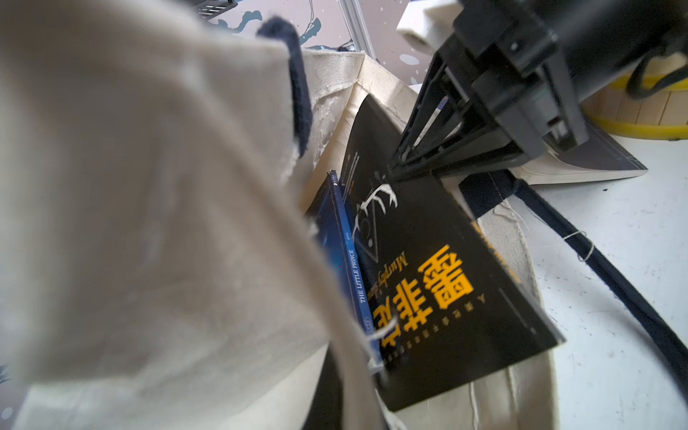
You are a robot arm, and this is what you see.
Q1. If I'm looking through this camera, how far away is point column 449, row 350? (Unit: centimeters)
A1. 13.4 cm.

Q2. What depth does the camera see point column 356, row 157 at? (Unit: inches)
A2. 9.5 in.

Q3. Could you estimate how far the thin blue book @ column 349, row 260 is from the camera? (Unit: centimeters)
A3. 21.9 cm.

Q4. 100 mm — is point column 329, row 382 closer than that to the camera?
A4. Yes.

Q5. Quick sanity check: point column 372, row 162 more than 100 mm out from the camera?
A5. Yes.

